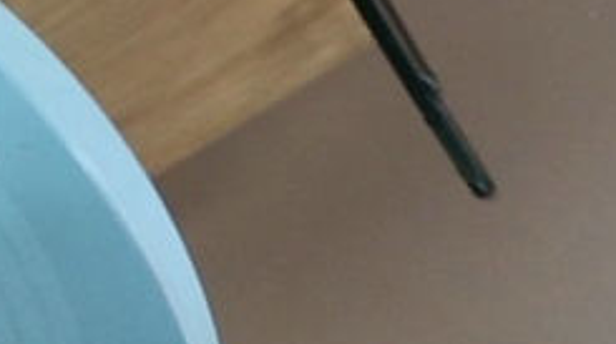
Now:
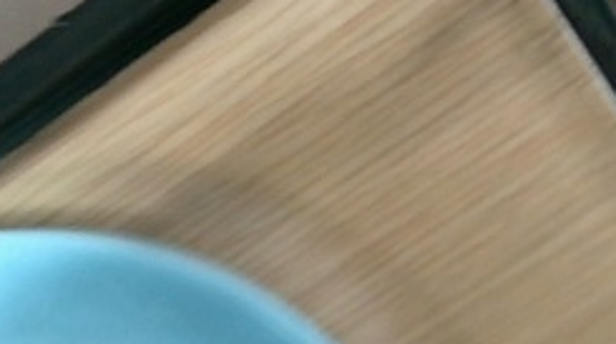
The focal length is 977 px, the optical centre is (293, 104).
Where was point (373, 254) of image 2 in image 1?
out of view
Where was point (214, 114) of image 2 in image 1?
out of view
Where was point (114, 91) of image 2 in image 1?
out of view
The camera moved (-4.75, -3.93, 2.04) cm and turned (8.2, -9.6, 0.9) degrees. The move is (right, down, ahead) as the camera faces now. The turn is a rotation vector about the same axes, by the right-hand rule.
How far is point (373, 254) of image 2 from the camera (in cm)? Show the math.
In image 1: out of view, so can't triangulate
Depth by eye ≈ 22.4 cm
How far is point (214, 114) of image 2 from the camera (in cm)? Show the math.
In image 1: out of view, so can't triangulate
Depth by eye ≈ 21.3 cm
